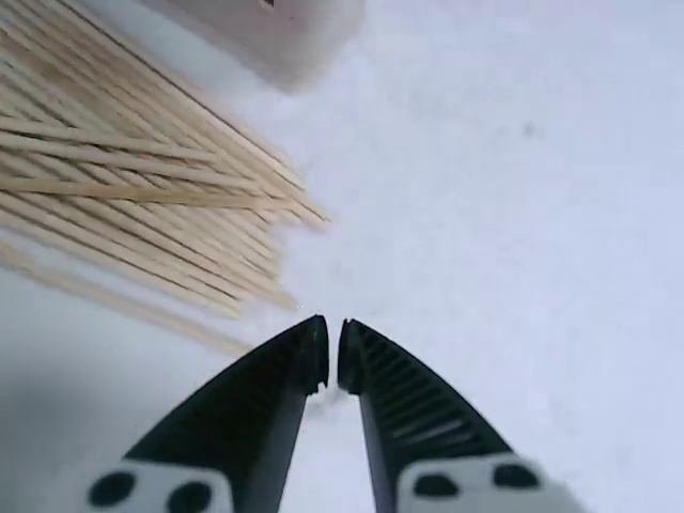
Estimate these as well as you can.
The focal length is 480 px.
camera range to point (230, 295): 231 millimetres
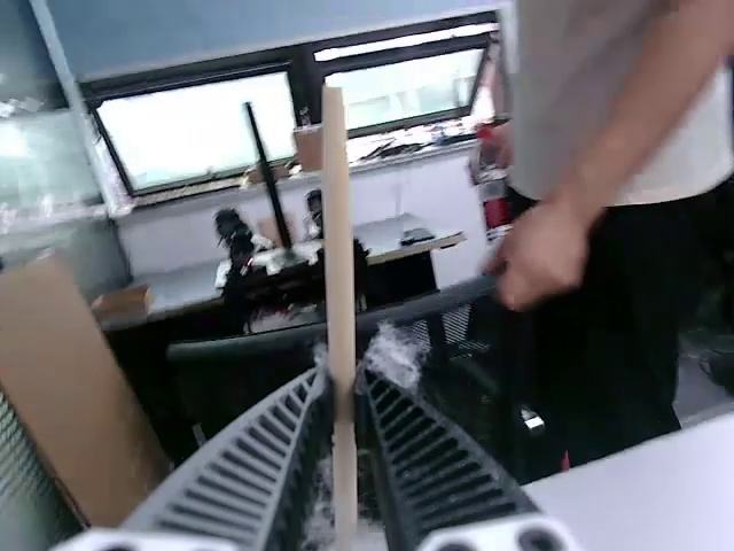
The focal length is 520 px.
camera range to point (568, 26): 616 millimetres
